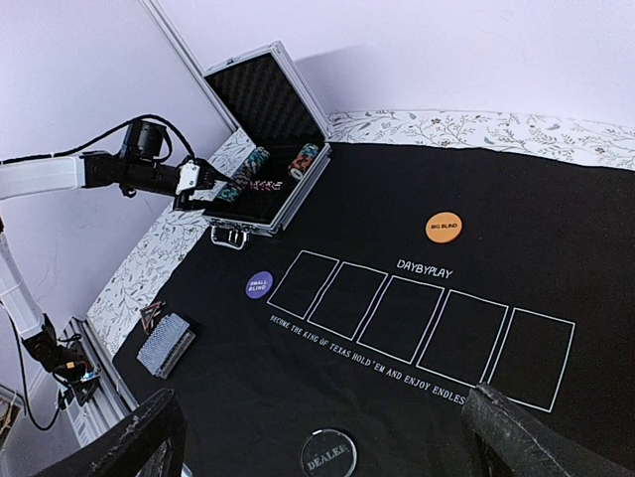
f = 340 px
Measured from the camera, the point at (x=59, y=48) is 0.56 m away.
Between the point at (x=494, y=444) and the point at (x=445, y=18), the one that comes first in depth is the point at (x=494, y=444).
Given the point at (x=592, y=204) and the point at (x=188, y=232), the farther one from the lens is the point at (x=188, y=232).
The point at (x=198, y=413) has a depth from the camera of 0.39 m.
The point at (x=582, y=98) sits 0.39 m from the camera.
